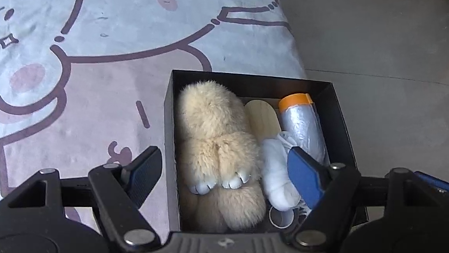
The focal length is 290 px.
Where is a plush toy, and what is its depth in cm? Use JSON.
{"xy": [218, 153], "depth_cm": 25.4}
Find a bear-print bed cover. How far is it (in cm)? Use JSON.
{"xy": [49, 47], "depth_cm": 33.5}
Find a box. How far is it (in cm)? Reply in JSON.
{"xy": [270, 89], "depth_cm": 34.3}
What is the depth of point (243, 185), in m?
0.26
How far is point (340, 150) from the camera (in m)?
0.32
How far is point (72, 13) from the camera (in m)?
0.38
